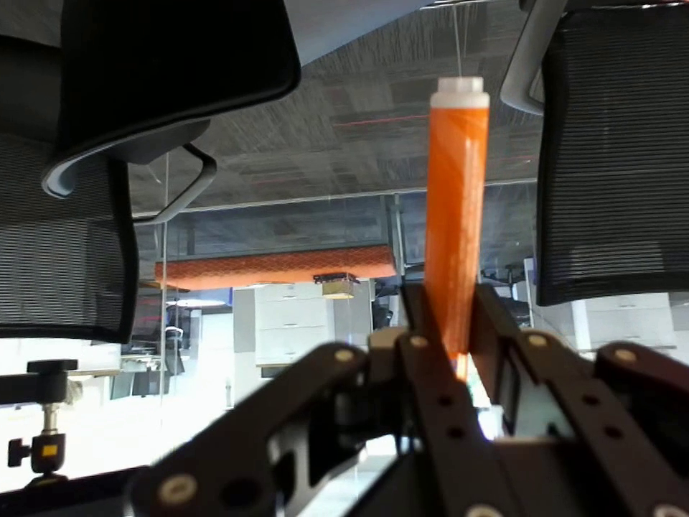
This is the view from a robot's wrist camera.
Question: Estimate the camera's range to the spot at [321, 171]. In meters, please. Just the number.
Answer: 3.358

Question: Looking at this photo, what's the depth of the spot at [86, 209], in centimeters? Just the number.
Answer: 138.9

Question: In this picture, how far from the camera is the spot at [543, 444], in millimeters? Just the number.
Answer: 94

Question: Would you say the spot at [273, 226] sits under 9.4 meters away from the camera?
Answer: yes

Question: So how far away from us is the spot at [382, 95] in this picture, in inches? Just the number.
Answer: 93.5

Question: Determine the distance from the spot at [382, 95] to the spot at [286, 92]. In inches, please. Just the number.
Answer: 77.9

